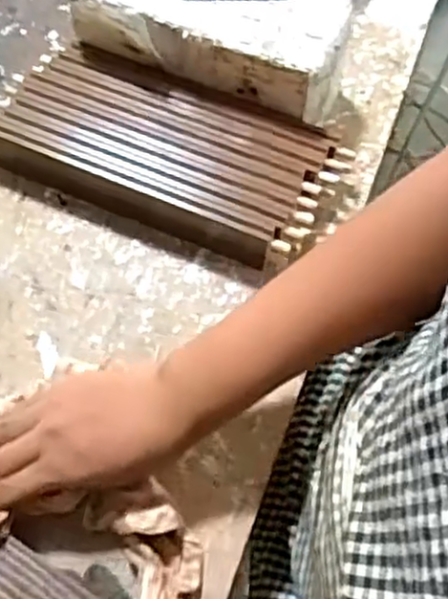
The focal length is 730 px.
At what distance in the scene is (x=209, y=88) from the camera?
626 millimetres

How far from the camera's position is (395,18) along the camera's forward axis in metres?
0.75

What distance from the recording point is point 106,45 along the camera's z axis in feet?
2.10

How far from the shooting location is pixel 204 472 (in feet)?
1.74

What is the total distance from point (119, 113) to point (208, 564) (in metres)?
0.36

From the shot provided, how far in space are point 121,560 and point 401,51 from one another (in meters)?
0.54

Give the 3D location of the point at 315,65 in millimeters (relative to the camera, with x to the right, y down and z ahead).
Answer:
(73, -187, 570)

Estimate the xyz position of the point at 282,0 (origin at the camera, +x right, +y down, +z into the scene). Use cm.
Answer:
(4.9, -25.2, 59.6)

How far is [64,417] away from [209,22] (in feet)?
1.10

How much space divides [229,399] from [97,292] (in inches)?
7.08

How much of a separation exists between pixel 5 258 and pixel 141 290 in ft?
0.39

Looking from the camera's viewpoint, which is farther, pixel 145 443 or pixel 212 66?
pixel 212 66

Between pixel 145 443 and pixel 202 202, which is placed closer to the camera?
pixel 145 443

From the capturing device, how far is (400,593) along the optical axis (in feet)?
1.03

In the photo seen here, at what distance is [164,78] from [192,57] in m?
0.04

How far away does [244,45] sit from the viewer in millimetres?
578

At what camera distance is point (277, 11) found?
23.31 inches

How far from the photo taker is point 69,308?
1.931 ft

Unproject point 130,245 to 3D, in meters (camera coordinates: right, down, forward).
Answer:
(-0.079, -0.046, 0.615)

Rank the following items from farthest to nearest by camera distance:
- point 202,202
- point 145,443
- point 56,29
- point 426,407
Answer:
point 56,29 > point 202,202 > point 145,443 > point 426,407

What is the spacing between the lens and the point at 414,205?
423 mm

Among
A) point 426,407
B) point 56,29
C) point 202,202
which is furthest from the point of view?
point 56,29
